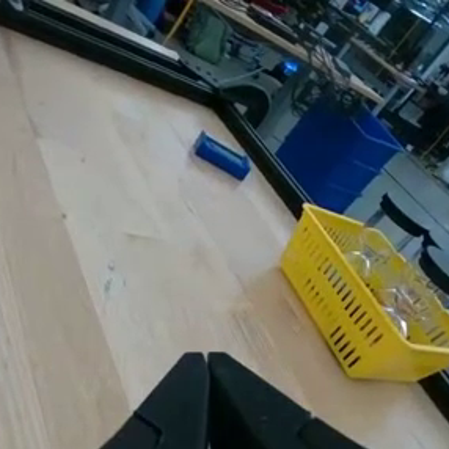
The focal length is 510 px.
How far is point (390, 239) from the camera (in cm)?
41.9
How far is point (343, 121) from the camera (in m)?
2.73
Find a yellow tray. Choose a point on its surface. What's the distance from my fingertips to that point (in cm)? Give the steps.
Where the fingertips would meet: pixel (206, 368), depth ≈ 10.9 cm
Yellow tray: pixel (377, 354), depth ≈ 36.1 cm
Forward = object depth − fingertip depth = 36.1 − 10.9 = 25.2 cm
Right of the fingertips ≈ 14.6 cm
Down from the fingertips ≈ 3.3 cm
Distance = √(forward² + right² + down²) = √(25.2² + 14.6² + 3.3²) = 29.3 cm
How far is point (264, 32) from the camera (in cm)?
216.5
